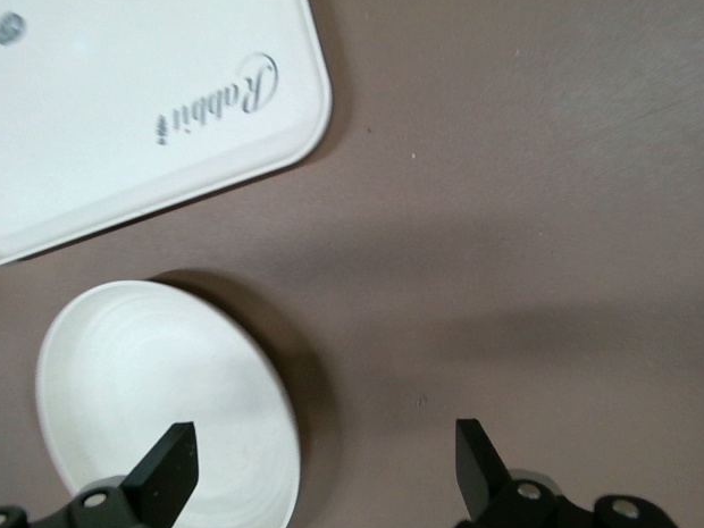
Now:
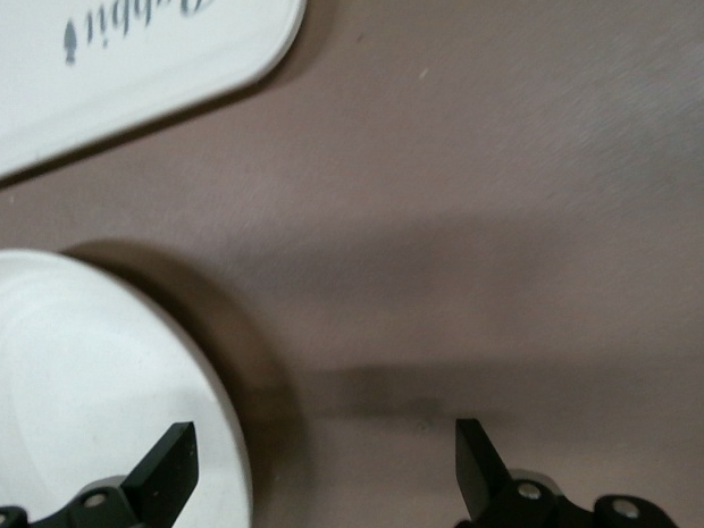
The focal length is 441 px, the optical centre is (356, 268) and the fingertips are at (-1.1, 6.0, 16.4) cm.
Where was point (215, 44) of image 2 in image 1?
[267, 134]
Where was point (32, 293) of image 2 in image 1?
[132, 310]
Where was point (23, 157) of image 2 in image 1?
[128, 213]
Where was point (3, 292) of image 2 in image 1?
[112, 309]
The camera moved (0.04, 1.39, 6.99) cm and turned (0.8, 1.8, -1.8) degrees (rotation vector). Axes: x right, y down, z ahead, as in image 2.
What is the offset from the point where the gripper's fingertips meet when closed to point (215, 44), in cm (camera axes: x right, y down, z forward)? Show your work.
In image 1: (267, 134)
Lens distortion: small
Without the rotation = (267, 134) rotated by (-0.8, -1.8, 1.8) degrees = (257, 137)
Parallax in y = 137 - 44 = 93 px
Pixels from centre = 137 - 268 = -131 px
Depth = (focal length * move down - pixels from centre * move ahead) / parallax = (441 * 1.39 - (-131) * 6.99) / 93 = (612.99 - (-915.69)) / 93 = 1528.68 / 93 = 16.4 cm
Right of the camera = (x - centre x) * depth / focal length = (215 - 356) * 16.4 / 441 = -5.2 cm
Down from the camera = (y - centre y) * depth / focal length = (44 - 268) * 16.4 / 441 = -8.3 cm
Offset = (right, down, depth) - fingertips = (-5.2, -8.3, 16.4) - (-1.1, 6.0, 16.4) = (-4.1, -14.3, 0.0) cm
Between the fingers? no
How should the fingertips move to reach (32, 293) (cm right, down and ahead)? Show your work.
In image 1: (132, 310)
Lens distortion: small
Without the rotation = (132, 310) rotated by (-0.8, -1.8, 1.8) degrees = (113, 310)
Parallax in x = 113 - 32 = 81 px
Pixels from centre = 113 - 356 = -243 px
Depth = (focal length * move right - pixels from centre * move ahead) / parallax = (441 * 0.04 - (-243) * 6.99) / 81 = (17.64 - (-1698.57)) / 81 = 1716.21 / 81 = 21.2 cm
Right of the camera ~ -15.8 cm
Down from the camera ~ 1.2 cm
Offset = (right, down, depth) - fingertips = (-15.8, 1.2, 21.2) - (-1.1, 6.0, 16.4) = (-14.7, -4.8, 4.8) cm
Between the fingers? no
